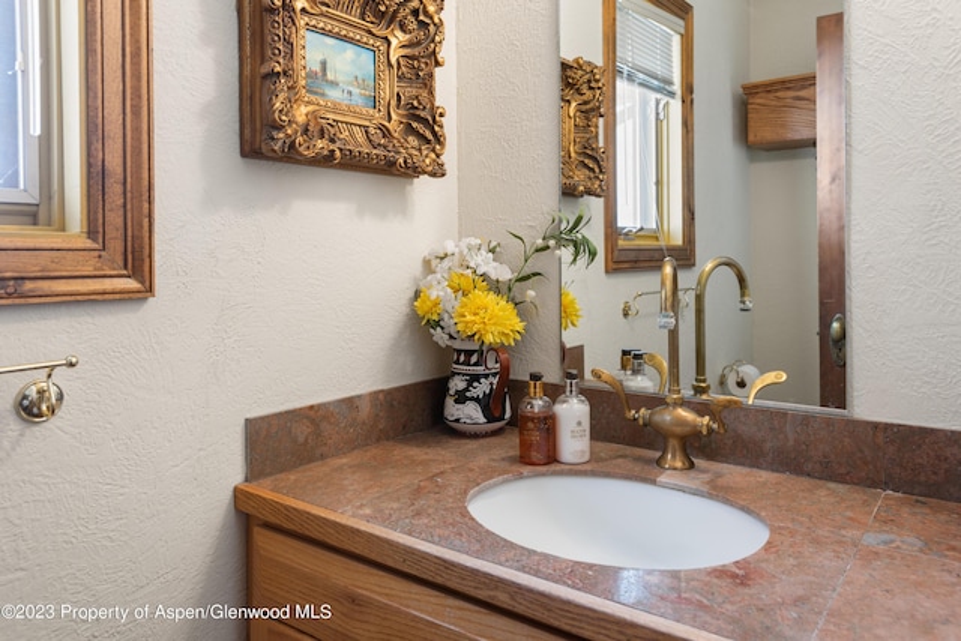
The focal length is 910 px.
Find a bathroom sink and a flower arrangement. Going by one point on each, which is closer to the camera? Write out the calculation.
Bathroom sink: at (617, 523), depth ≈ 152.1 cm
Flower arrangement: at (493, 284), depth ≈ 183.7 cm
Compare the depths: 152.1 < 183.7
Closer to the camera: bathroom sink
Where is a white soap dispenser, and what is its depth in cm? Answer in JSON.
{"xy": [572, 422], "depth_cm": 159.1}
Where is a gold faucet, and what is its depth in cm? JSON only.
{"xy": [673, 404], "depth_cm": 156.1}
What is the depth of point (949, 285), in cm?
137.3
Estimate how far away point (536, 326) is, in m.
1.826
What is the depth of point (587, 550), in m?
1.513
